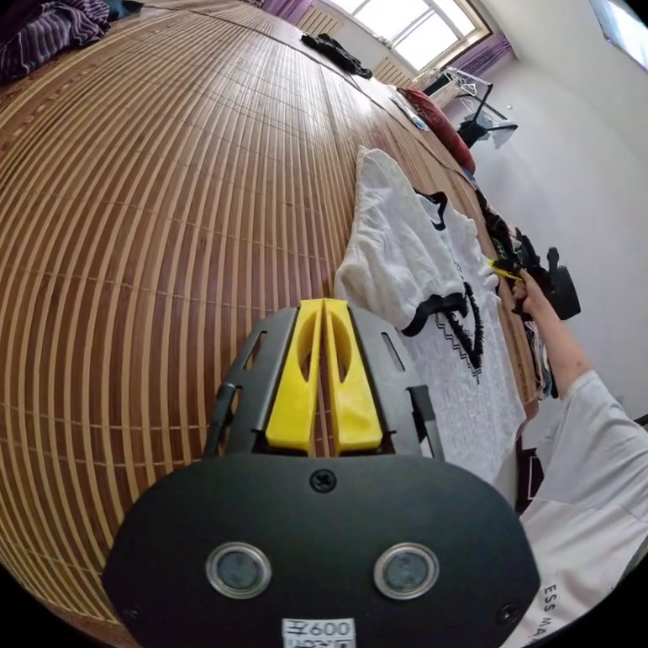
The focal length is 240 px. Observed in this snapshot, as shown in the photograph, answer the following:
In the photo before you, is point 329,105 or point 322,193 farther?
point 329,105

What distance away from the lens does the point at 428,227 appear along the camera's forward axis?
0.406 meters

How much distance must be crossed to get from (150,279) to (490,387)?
653 millimetres

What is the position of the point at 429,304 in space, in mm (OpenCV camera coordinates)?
(151, -26, 317)

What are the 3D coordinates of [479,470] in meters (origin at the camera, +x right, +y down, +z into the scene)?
(0.300, 0.292, 0.354)

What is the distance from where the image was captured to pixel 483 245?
0.875 m

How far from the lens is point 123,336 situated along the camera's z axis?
4.88 inches

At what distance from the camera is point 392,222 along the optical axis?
351 millimetres

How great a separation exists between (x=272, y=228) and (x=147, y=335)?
16.2 centimetres

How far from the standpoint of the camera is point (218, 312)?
176 millimetres

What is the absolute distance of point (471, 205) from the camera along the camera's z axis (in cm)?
100.0

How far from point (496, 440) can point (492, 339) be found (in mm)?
299

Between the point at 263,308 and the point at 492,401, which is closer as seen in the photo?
the point at 263,308

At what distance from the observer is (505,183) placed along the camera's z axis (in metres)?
2.729

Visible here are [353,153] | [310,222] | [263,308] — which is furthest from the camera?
[353,153]

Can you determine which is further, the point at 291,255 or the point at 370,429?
the point at 291,255

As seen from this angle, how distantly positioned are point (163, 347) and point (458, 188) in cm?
134.9

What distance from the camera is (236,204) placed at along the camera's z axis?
0.211 metres

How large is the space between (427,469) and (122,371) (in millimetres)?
170

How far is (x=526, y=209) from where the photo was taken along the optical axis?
257.0 cm

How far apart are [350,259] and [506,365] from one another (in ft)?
2.267

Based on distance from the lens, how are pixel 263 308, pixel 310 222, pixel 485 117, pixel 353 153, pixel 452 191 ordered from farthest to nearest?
pixel 485 117 > pixel 452 191 > pixel 353 153 > pixel 310 222 > pixel 263 308

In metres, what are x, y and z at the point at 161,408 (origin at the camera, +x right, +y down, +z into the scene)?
(-0.106, 0.058, 0.130)
